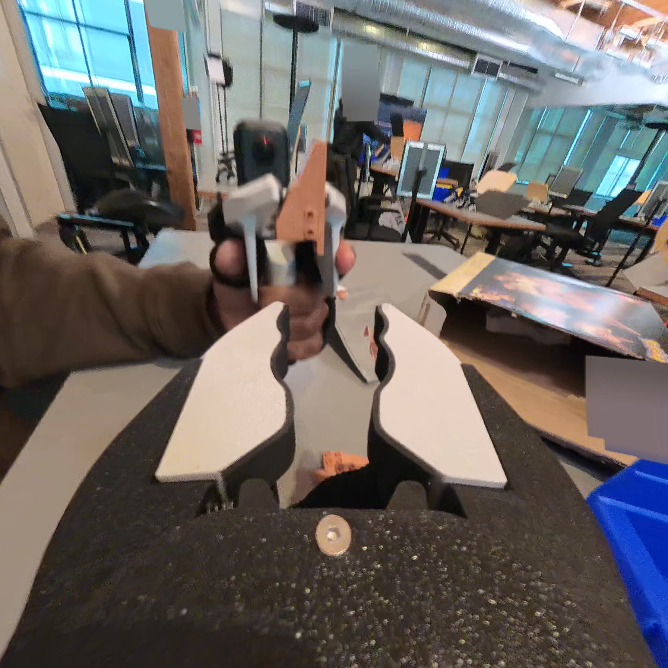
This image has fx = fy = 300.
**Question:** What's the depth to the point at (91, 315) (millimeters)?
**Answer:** Approx. 271 millimetres

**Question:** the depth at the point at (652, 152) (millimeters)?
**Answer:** Approx. 4772 millimetres

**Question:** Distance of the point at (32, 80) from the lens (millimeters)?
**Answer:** Approx. 2761 millimetres

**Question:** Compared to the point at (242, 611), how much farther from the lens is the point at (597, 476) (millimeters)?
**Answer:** Approx. 226 millimetres

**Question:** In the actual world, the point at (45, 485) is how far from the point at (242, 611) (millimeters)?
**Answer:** Approx. 244 millimetres

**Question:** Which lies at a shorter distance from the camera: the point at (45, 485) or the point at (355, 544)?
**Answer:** The point at (355, 544)

